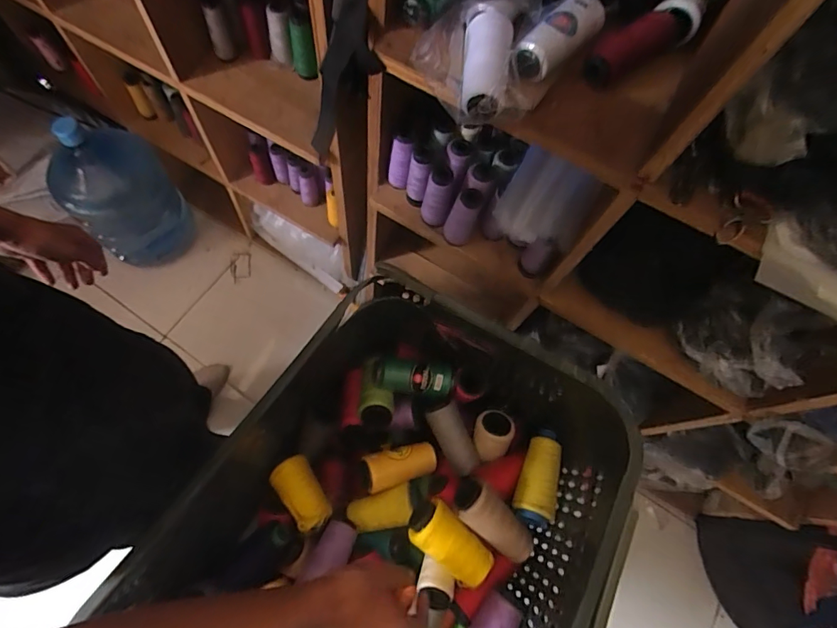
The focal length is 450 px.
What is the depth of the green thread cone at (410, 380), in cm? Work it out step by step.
Endpoints: (375, 373), (454, 385)
Actual size ≈ 11.5 cm
Size in pixels = √((454 - 375)² + (385 - 373)²) = 80 px
Depth = focal length × actual size / size in pixels = 450 × 11.5 / 80 = 64.7 cm
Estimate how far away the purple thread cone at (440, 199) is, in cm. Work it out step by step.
Endpoints: (446, 165), (430, 226)
Actual size ≈ 10.1 cm
Size in pixels = √((446 - 430)² + (226 - 165)²) = 63 px
Depth = focal length × actual size / size in pixels = 450 × 10.1 / 63 = 72.1 cm
